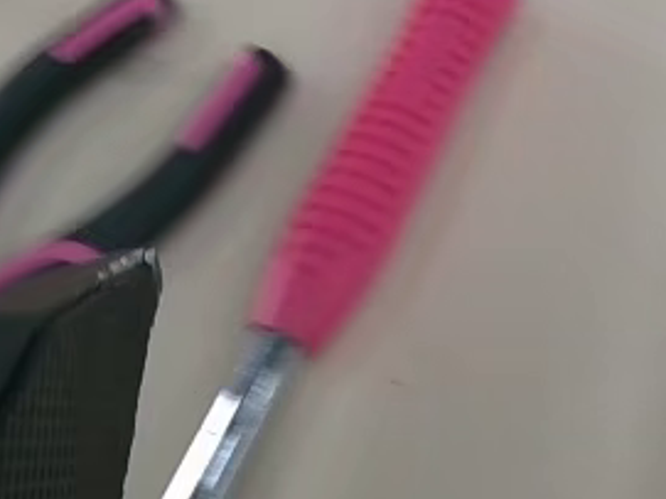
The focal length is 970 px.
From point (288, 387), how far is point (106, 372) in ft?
0.343

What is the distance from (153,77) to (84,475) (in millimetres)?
161

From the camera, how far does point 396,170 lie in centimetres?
20.0

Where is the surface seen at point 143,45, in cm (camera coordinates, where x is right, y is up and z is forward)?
(-4.5, 4.9, 23.3)

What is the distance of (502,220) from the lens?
20.4 centimetres

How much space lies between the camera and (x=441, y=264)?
201mm

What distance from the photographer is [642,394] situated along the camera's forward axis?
18.5cm

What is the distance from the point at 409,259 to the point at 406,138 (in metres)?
0.025

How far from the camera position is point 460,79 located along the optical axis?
0.207 m

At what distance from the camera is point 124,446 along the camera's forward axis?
0.094 m

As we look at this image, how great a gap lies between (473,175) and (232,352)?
2.50 inches

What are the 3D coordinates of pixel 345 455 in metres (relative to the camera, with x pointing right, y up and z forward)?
(0.002, -0.038, 0.185)

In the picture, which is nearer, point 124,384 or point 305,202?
point 124,384

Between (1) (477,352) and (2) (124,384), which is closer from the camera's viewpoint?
(2) (124,384)

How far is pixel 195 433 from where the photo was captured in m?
0.189

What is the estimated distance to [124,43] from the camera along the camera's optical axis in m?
0.225

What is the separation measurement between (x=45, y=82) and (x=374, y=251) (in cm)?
8.5

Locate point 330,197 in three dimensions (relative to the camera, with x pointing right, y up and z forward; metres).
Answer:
(-0.001, 0.011, 0.197)

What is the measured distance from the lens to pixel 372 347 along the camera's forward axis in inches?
7.63
